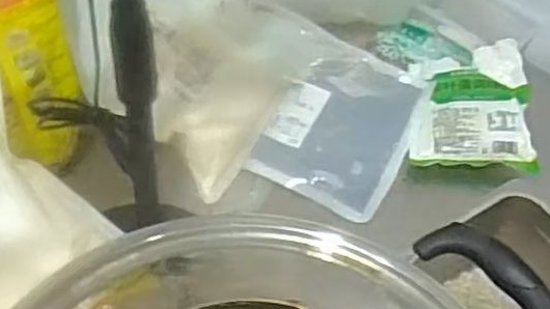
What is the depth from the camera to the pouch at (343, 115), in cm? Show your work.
Opposite edges: (379, 58), (309, 199)
Real size parallel to the image plane ≈ 16.7 cm
Size in the image = √((379 − 309)² + (199 − 58)²) = 157 px
Focal length ≈ 710 px
Depth = focal length × real size ÷ size in the image = 710 × 16.7 ÷ 157 = 75.5 cm
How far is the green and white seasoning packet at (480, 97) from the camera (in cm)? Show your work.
Opposite edges: (508, 37), (508, 166)
Real size parallel to the image plane ≈ 13.9 cm
Size in the image = 166 − 37 = 129 px
Depth = focal length × real size ÷ size in the image = 710 × 13.9 ÷ 129 = 76.5 cm
